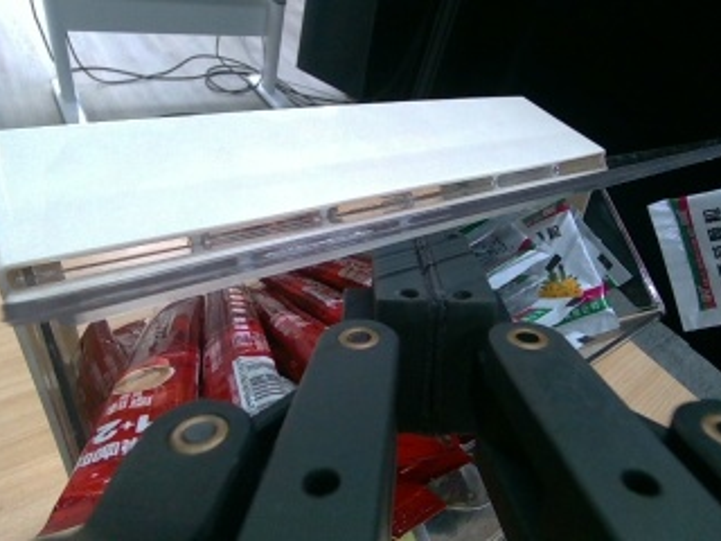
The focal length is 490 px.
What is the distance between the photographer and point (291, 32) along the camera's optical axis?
8.313 ft

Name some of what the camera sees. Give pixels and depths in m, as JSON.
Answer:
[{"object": "lid", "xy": [278, 170], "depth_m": 0.177}]

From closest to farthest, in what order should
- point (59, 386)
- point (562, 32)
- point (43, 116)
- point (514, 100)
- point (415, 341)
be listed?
point (415, 341) < point (59, 386) < point (514, 100) < point (562, 32) < point (43, 116)

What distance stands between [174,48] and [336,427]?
2591 millimetres

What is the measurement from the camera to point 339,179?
18.2cm

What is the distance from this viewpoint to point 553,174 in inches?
9.61

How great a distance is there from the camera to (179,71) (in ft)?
7.010

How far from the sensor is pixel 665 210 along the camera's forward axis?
23.4 centimetres

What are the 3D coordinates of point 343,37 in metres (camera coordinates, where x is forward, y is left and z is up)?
(1.917, 0.064, 0.914)

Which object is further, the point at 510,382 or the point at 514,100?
the point at 514,100

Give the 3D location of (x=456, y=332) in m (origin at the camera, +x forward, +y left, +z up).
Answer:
(0.089, -0.018, -0.011)

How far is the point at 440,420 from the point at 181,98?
7.036 feet

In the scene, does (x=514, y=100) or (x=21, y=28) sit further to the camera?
(x=21, y=28)

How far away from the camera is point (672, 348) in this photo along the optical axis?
4.889ft

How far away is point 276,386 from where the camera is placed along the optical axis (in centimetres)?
13.1

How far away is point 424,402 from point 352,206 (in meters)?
0.100

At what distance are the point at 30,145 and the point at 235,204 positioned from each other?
64mm

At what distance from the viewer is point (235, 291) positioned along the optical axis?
0.194m
